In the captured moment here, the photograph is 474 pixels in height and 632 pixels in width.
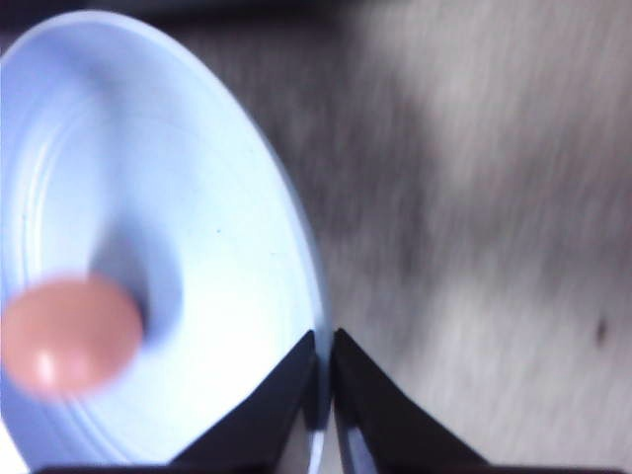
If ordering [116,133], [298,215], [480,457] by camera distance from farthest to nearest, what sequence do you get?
[116,133] → [298,215] → [480,457]

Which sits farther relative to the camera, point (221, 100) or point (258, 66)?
point (258, 66)

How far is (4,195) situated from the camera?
0.594ft

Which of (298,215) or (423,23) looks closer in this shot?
(298,215)

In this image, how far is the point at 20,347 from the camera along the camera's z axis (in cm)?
14.9

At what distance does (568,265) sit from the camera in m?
0.127

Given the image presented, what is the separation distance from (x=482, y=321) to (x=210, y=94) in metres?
0.107

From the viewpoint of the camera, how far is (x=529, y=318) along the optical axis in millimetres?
135

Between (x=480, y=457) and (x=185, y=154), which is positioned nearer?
(x=480, y=457)

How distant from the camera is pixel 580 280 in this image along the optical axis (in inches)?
4.98

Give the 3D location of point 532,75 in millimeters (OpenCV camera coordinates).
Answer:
(58, -45, 125)

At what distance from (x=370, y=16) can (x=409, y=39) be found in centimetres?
1.6

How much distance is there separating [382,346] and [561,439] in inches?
2.38

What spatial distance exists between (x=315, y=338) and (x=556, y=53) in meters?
0.100

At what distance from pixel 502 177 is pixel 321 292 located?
66 mm

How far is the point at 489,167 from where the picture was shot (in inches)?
5.28

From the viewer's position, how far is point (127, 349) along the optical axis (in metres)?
0.161

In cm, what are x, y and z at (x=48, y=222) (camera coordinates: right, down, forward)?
(-11.2, -0.5, 18.3)

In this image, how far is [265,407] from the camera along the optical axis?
0.266 feet

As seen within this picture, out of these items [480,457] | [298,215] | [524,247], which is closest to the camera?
[480,457]

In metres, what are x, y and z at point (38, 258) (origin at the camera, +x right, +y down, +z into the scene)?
(-0.119, 0.009, 0.186)

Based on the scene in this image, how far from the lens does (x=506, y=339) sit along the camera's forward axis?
0.139 metres

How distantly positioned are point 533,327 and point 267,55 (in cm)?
13.1
